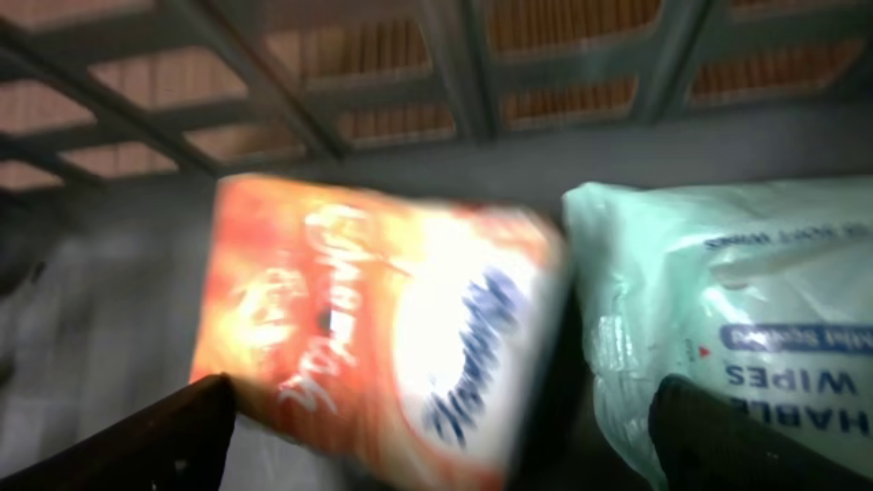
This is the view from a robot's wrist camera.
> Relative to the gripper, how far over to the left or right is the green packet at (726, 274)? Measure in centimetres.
4.9cm to the right.
